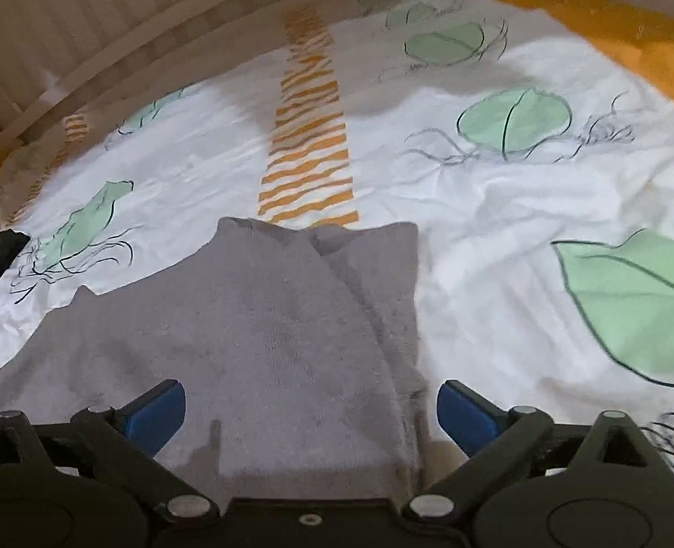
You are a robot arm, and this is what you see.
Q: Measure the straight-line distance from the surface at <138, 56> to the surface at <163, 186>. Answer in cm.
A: 92.8 centimetres
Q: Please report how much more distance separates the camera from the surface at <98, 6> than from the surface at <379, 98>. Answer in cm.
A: 51.1 centimetres
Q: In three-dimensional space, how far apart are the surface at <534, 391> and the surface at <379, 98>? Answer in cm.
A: 39.9 centimetres
